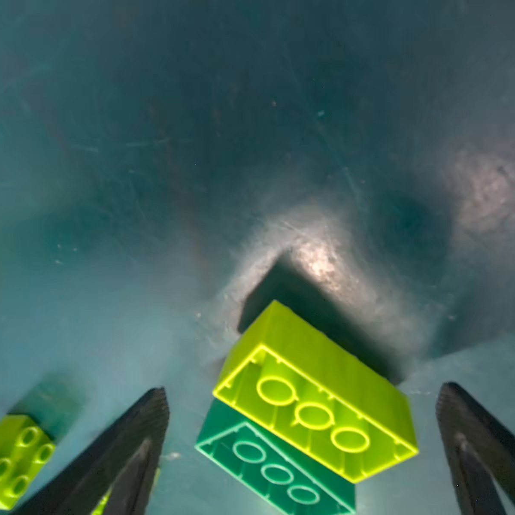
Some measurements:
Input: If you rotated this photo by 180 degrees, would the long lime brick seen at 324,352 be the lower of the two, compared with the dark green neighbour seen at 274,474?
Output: yes
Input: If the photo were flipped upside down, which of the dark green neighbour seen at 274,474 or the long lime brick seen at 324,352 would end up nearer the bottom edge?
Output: the long lime brick
